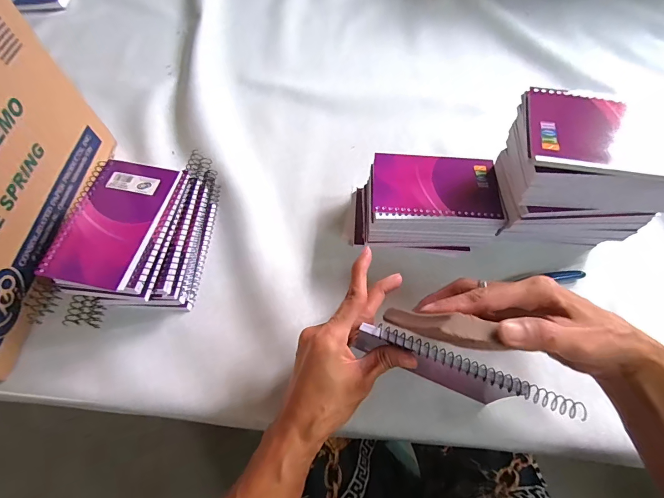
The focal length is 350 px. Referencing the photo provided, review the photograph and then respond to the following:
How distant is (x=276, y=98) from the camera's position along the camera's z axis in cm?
51.1

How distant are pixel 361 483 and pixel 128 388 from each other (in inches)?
12.07

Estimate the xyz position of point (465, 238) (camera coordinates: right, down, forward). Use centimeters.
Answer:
(14.5, -1.1, 38.3)

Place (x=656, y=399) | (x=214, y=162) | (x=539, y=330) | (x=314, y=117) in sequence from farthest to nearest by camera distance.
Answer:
(x=314, y=117) > (x=214, y=162) > (x=656, y=399) > (x=539, y=330)

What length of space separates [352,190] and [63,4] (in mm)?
631

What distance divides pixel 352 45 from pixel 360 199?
30.2cm

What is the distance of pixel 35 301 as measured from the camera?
311 millimetres

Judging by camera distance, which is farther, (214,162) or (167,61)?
(167,61)

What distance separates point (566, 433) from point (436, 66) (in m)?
0.504

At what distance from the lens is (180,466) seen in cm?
106.1

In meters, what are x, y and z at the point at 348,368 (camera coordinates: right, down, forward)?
(0.013, 0.091, 0.270)

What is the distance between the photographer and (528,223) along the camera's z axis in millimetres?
342

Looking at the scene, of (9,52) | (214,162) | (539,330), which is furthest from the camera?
(214,162)

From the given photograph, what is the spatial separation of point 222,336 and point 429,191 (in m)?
0.256

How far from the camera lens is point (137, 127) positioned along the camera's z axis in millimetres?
492

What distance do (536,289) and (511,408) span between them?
0.439 ft

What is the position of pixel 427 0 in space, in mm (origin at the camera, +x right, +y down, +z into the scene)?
(165, -426, 607)

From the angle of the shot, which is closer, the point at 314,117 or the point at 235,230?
the point at 235,230

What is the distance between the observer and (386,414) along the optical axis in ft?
1.075

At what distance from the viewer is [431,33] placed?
574mm

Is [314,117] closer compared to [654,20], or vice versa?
[314,117]

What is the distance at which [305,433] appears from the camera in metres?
0.259

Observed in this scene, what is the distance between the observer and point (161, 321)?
1.199 feet
